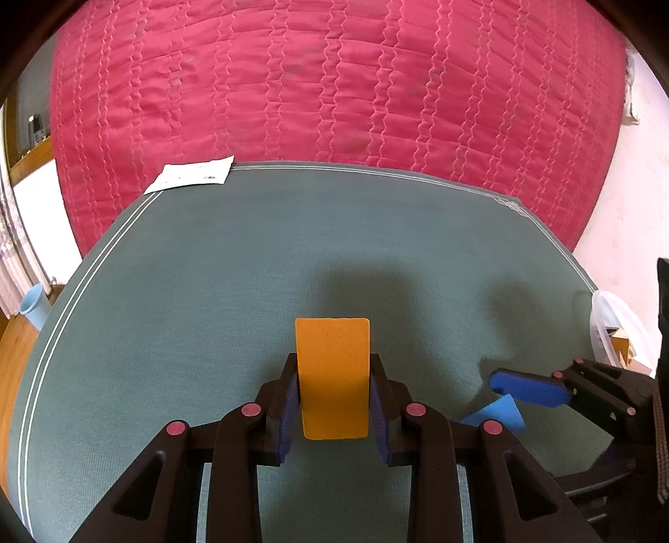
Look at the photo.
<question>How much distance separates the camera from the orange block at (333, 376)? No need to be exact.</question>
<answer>About 10 cm.</answer>
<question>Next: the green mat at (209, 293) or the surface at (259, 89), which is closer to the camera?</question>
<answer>Looks like the green mat at (209, 293).</answer>
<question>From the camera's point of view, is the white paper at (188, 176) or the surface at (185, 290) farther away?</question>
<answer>The white paper at (188, 176), I'd say.</answer>
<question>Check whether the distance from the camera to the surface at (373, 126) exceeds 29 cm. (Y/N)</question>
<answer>Y</answer>
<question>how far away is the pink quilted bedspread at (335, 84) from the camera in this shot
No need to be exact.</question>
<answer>Approximately 35 cm.</answer>
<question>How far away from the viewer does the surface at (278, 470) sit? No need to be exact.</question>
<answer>Approximately 11 cm.</answer>
